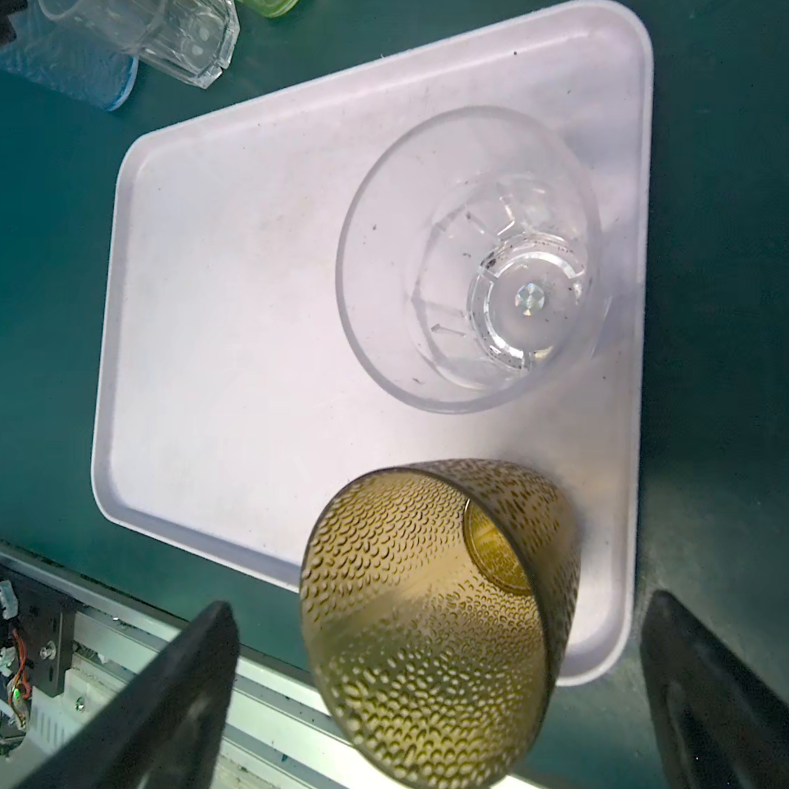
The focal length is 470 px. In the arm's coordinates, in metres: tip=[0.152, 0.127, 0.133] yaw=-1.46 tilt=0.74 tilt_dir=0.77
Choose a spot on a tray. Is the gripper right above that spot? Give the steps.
Tray: pixel (241, 415)
Going straight down, the gripper lands at: (562, 503)
Offset right in the image: about -0.204 m
Offset up in the image: about 0.033 m
Image right, in the arm's axes = (cos(yaw), sin(yaw)) = (cos(-1.46), sin(-1.46)) = (0.111, -0.994)
Image up, in the arm's axes = (-sin(yaw), cos(yaw)) = (0.994, 0.111)
Move = offset right * image right + offset up * image up = -0.204 * (0.111, -0.994) + 0.033 * (0.994, 0.111) = (0.010, 0.206) m
Goal = tip + move = (0.152, 0.127) + (0.010, 0.206) = (0.162, 0.333) m
Length of the move = sqrt(0.010^2 + 0.206^2) = 0.206 m
Lined up (within 0.02 m)? 0.206 >= 0.02, so no
